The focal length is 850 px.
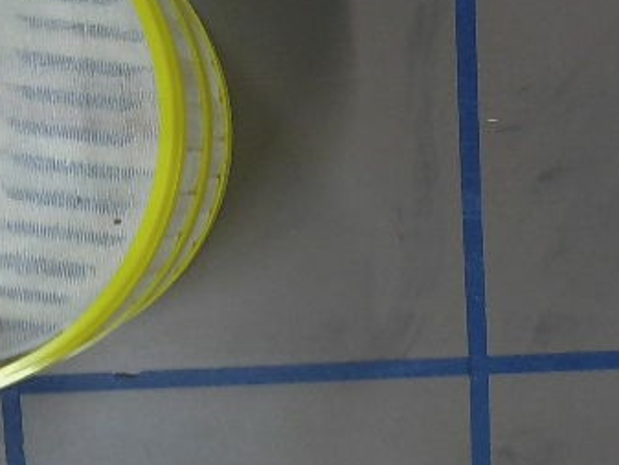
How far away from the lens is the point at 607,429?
425mm

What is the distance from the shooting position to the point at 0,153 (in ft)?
1.163

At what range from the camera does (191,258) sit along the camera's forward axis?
0.423 m

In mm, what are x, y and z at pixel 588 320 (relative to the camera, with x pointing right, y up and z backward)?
(142, -45, -422)

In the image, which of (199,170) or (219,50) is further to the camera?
(219,50)

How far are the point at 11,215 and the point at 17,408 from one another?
14.2 cm

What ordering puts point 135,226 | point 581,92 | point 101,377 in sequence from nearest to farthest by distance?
point 135,226 < point 581,92 < point 101,377

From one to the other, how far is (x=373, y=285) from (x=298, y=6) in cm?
14.4

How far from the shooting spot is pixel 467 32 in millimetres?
419

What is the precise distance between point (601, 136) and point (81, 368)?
0.291 meters

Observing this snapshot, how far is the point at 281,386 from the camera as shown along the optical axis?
0.439 m

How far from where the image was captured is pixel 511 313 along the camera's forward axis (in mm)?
426

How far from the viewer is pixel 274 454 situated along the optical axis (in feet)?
1.450

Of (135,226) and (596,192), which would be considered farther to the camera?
(596,192)

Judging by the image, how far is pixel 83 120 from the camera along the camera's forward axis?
35.1 cm

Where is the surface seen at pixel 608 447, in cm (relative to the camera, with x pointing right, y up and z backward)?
(15.4, -11.1, -42.5)

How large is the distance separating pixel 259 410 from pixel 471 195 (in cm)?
15.5

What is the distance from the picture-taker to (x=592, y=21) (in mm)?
412

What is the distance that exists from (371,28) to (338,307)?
141 mm

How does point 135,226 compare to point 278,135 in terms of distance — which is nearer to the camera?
point 135,226

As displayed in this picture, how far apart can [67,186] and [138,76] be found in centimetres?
5.4

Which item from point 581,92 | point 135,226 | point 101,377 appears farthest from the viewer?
point 101,377

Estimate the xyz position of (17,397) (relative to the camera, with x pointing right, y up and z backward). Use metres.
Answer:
(-0.152, -0.087, -0.453)
